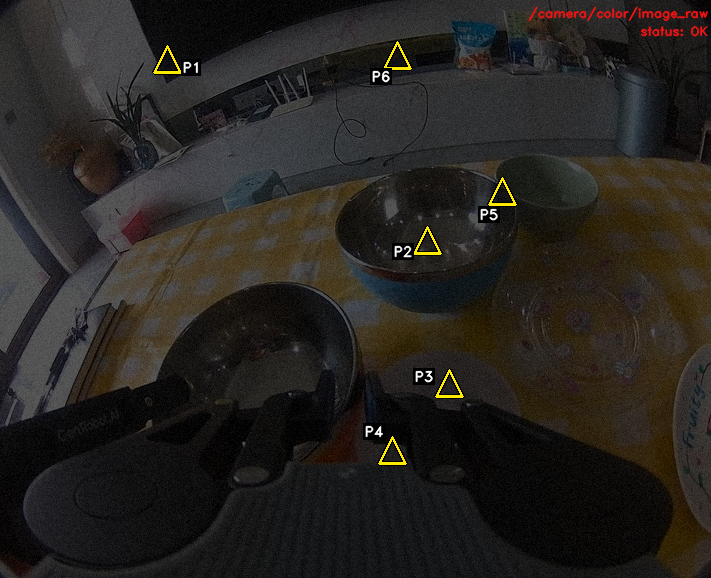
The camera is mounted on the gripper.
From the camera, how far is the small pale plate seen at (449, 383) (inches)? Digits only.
8

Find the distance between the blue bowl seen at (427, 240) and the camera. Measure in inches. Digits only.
10

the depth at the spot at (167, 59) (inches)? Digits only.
44

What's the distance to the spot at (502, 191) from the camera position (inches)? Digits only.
8

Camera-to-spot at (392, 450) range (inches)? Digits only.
7

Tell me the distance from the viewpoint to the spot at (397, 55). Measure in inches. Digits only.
48

